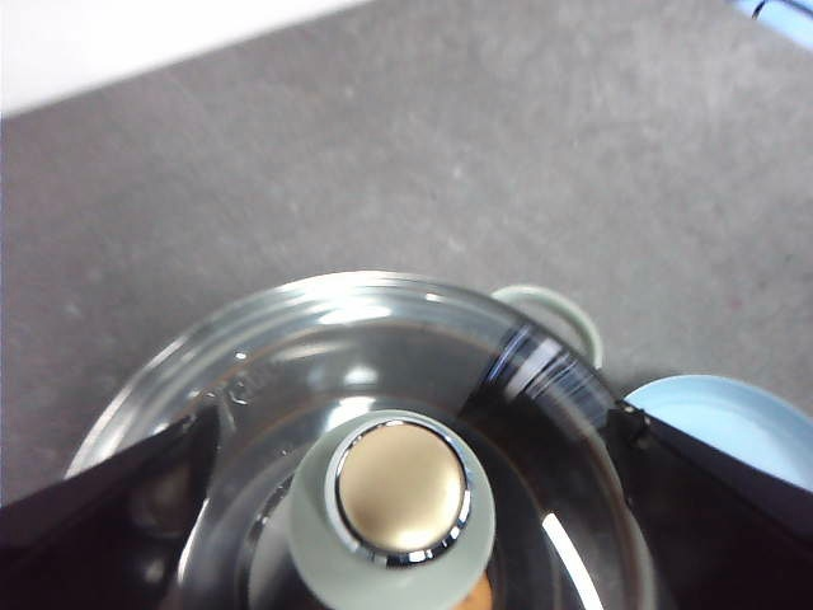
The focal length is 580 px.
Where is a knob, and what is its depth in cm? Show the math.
Pixel: (396, 488)
Endpoints: (355, 442), (447, 534)
Apparent size = sqrt((447 - 355)^2 + (534 - 442)^2) = 130 px
Real size ≈ 3.9 cm
Depth = focal length * real size / apparent size = 580 * 3.9 / 130 = 17.4 cm
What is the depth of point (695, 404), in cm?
41.6
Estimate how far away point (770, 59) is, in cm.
70.8
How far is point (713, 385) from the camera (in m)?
0.42
